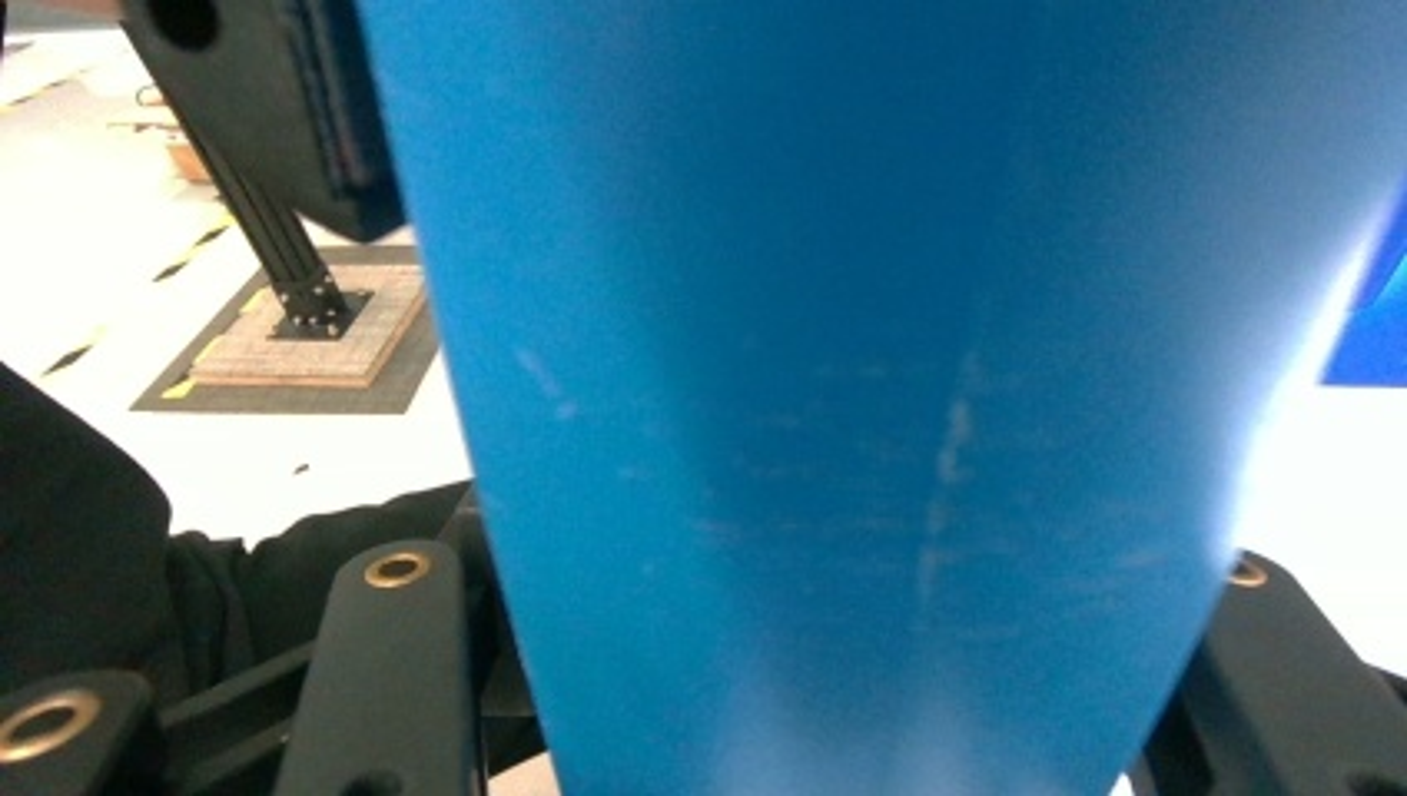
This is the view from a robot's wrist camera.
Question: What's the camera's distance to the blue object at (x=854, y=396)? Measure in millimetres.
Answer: 46

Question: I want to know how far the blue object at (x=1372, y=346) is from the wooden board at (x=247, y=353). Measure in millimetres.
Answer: 2013

